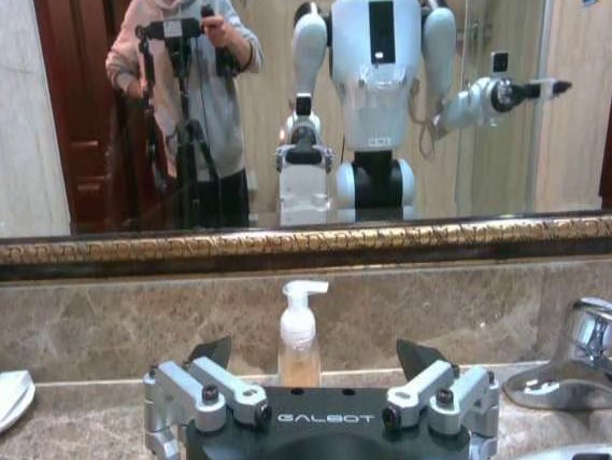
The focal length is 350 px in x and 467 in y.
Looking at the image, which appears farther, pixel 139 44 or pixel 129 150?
pixel 129 150

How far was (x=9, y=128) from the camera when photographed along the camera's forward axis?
2.331 ft

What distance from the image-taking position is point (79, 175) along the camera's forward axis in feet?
4.471

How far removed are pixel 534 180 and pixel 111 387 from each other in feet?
6.212

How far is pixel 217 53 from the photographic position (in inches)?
43.36

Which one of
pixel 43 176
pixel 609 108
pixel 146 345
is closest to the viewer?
pixel 146 345

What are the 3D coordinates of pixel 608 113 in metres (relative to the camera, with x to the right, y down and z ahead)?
(1.153, -0.333, 1.350)

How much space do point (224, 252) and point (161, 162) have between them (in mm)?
951

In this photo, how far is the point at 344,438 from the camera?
3.65 inches

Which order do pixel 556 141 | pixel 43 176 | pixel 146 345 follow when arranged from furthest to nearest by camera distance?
pixel 556 141 > pixel 43 176 > pixel 146 345

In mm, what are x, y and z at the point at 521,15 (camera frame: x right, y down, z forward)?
(1096, -819, 1789)

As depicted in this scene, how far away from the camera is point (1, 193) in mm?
686

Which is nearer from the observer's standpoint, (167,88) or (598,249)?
(598,249)

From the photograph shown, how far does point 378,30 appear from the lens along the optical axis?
0.822m

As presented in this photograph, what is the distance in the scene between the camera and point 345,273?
1.326 ft

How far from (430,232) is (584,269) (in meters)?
0.184

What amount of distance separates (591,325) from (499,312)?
0.292 ft

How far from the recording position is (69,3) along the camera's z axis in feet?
4.164

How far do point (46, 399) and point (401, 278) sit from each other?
43.9cm

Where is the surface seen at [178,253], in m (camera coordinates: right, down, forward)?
(-0.148, 0.020, 0.395)

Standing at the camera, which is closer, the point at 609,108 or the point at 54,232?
the point at 54,232

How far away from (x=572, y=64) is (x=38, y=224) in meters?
1.965

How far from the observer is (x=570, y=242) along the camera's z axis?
0.397 metres
